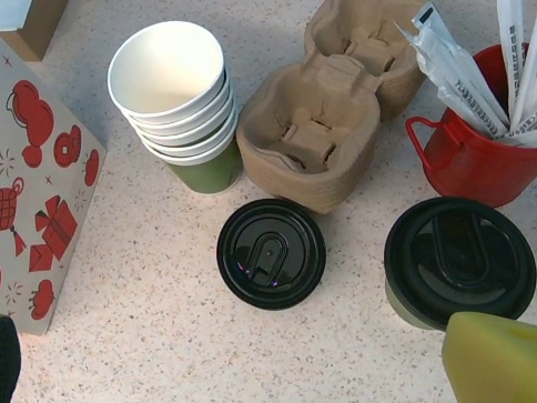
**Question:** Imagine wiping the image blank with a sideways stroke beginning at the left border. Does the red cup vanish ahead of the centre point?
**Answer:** no

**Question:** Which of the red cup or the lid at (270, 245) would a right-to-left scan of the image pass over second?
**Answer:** the lid

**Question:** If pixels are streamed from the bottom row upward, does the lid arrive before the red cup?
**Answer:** yes

